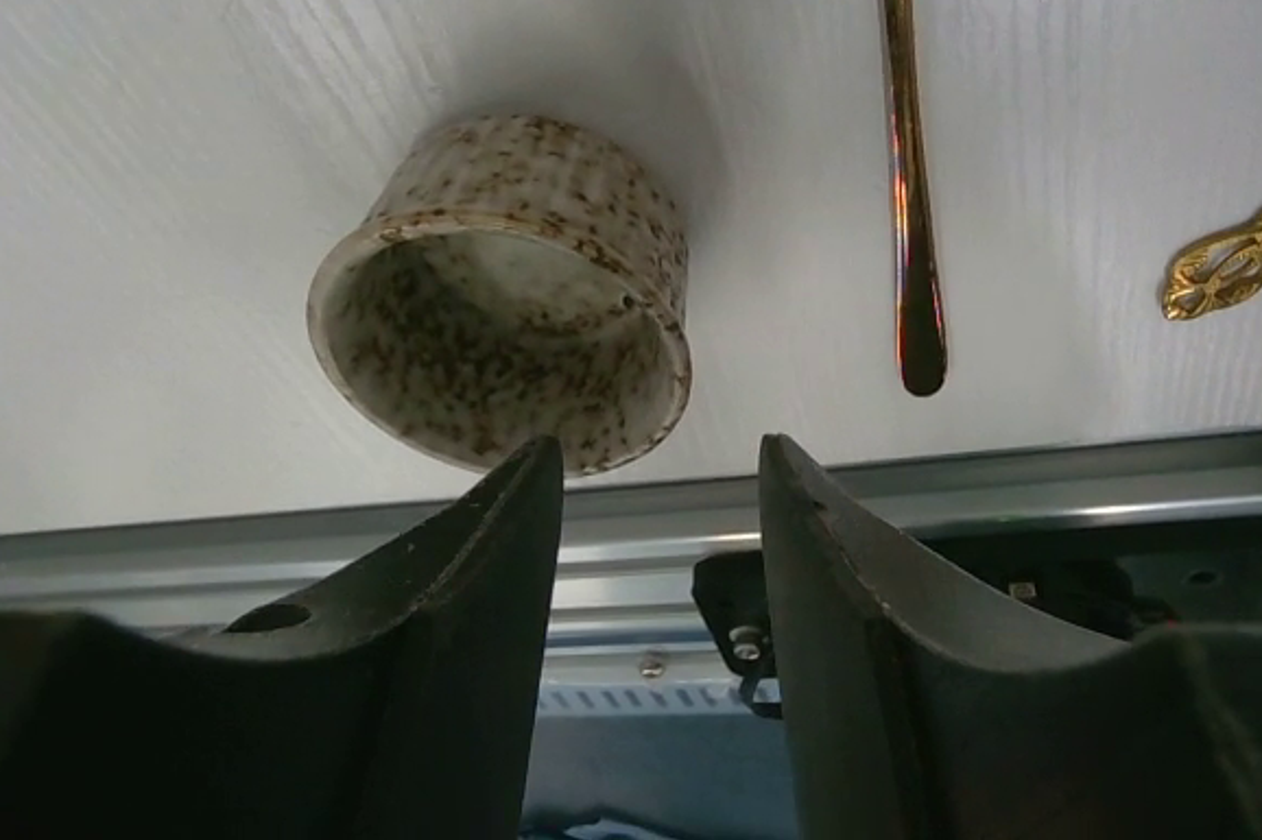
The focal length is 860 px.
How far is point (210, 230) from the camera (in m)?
0.196
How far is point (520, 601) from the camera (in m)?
0.102
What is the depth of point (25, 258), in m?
0.207
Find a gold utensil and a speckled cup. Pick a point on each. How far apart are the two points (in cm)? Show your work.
Gold utensil: at (902, 123), depth ≈ 15.9 cm
Speckled cup: at (507, 304), depth ≈ 19.8 cm
Difference across the image ≈ 8.8 cm
Depth difference = 19.8 − 15.9 = 3.9 cm
Straight-line distance = √(difference across the image² + depth difference²) = √(8.8² + 3.9²) = 9.6 cm
